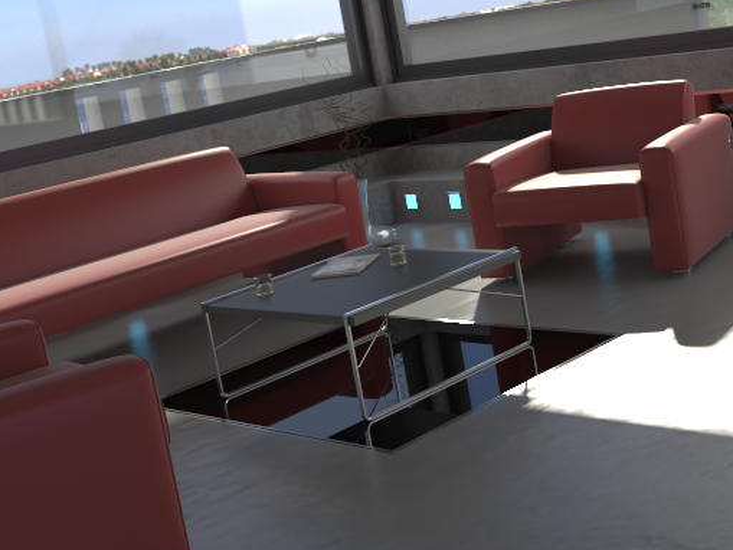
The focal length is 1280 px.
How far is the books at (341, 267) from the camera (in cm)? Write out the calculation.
Opposite edges: (312, 277), (378, 253)
Physical size ≈ 32.1 cm
Size in pixels = √((378 − 312)² + (277 − 253)²) = 70 px
Depth = focal length × physical size / size in pixels = 1280 × 32.1 / 70 = 587.0 cm
